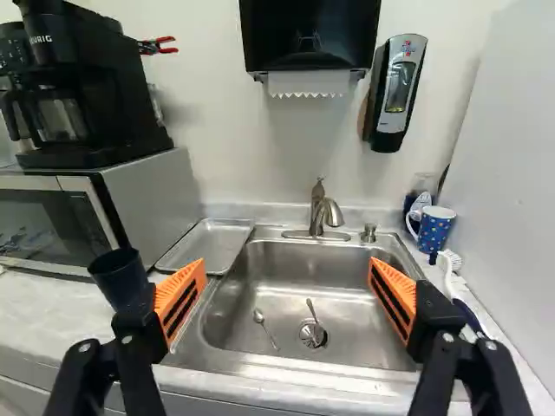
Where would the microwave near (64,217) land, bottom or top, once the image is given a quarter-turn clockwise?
Top
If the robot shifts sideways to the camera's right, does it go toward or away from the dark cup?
Away from
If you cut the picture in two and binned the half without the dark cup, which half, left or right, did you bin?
Right
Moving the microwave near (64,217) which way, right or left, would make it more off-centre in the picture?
Left
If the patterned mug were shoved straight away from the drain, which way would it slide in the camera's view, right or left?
Right
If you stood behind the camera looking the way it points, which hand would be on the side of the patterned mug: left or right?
Right
